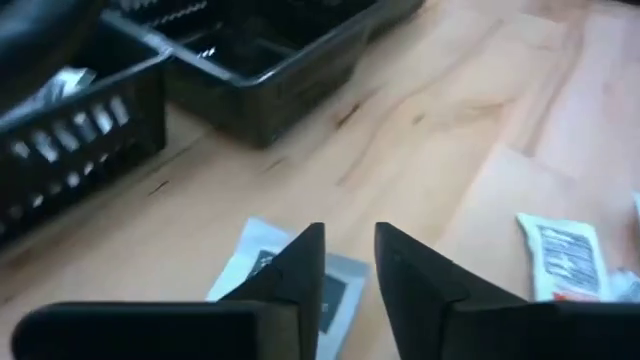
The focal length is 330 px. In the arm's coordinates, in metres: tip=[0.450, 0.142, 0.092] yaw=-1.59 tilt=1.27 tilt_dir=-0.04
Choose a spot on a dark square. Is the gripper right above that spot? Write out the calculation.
Dark square: pixel (335, 290)
Going straight down, the gripper lands at: (343, 287)
Gap right in the picture ≈ -0.004 m
Gap up in the picture ≈ -0.001 m
Picture right, in the arm's axes = (cos(yaw), sin(yaw)) = (cos(-1.59), sin(-1.59)) = (-0.019, -1.000)
Picture up, in the arm's axes = (-sin(yaw), cos(yaw)) = (1.000, -0.019)
Move = gap right · picture right + gap up · picture up = -0.004 · (-0.019, -1.000) + (-0.001) · (1.000, -0.019) = (-0.001, 0.004) m
New position = tip + move = (0.450, 0.142) + (-0.001, 0.004) = (0.449, 0.146) m
Length of the move = √((-0.001)² + 0.004²) = 0.004 m
Lined up (within 0.02 m)? 0.004 < 0.02, so yes
